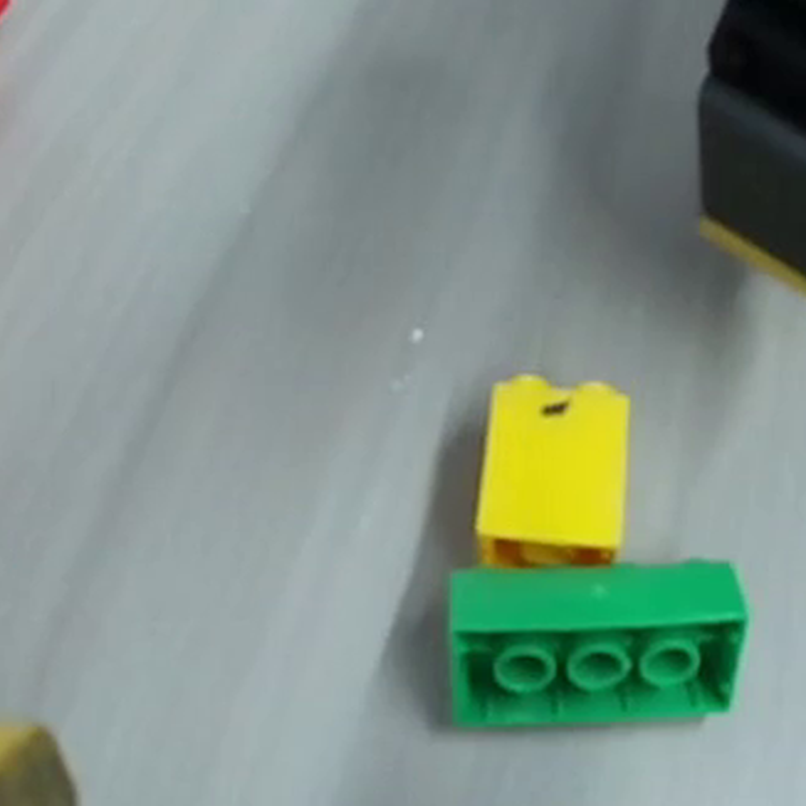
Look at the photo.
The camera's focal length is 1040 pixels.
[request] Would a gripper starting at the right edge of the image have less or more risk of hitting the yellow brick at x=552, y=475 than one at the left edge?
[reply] more
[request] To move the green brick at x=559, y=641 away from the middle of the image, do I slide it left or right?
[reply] right
